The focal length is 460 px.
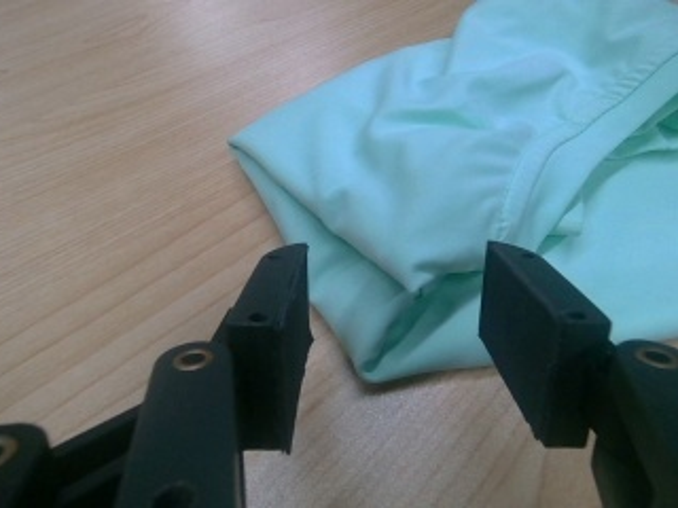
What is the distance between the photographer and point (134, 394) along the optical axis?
127mm

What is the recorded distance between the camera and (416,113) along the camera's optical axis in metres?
0.151

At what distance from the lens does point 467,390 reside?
0.397 ft

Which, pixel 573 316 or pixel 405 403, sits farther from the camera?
pixel 405 403

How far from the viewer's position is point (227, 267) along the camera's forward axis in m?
0.150

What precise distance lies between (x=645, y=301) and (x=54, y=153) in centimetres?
21.8

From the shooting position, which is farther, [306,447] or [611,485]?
[306,447]

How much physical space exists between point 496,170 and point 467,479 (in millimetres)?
81

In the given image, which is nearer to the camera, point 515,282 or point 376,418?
point 515,282

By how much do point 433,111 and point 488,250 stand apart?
0.242 ft

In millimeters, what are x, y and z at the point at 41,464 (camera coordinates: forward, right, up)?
(54, -35, -25)

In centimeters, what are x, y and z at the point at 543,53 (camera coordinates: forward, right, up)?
(16.8, 7.6, 7.5)

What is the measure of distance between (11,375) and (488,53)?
0.622 ft

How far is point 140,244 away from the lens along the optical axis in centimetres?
15.8

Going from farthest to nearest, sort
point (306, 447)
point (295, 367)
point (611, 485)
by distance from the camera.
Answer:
point (306, 447)
point (295, 367)
point (611, 485)

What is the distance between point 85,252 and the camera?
15.7 centimetres

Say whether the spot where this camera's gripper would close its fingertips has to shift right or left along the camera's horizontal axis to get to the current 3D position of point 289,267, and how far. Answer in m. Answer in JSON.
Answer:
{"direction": "left", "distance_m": 0.022}

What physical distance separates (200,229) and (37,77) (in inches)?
5.39

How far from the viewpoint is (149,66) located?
0.220 metres

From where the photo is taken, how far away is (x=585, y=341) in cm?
6.8

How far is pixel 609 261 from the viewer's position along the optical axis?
13.6cm

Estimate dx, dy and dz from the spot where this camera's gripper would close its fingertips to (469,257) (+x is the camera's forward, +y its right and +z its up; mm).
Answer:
(3, 21, 7)

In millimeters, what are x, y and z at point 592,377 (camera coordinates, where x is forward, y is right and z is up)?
(69, 39, -19)

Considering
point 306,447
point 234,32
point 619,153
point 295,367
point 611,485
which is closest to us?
point 611,485

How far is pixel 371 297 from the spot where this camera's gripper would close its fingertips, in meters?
0.016

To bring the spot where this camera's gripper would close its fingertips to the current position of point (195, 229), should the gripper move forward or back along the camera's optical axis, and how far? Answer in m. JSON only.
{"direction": "forward", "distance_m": 0.047}
